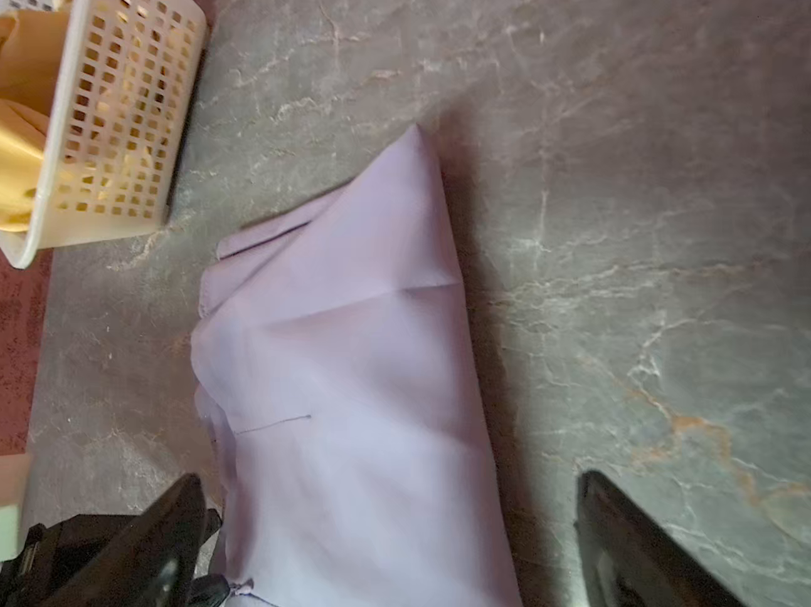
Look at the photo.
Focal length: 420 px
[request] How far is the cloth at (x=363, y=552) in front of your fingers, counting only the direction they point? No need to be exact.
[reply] 5 cm or so.
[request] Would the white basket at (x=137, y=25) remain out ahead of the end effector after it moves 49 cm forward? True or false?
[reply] False
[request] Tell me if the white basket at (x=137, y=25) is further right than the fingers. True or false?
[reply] False
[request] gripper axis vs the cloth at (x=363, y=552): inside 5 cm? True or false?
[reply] False
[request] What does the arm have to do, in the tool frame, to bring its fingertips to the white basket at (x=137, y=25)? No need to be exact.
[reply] The gripper should go 19 cm left, 10 cm up and 30 cm forward.
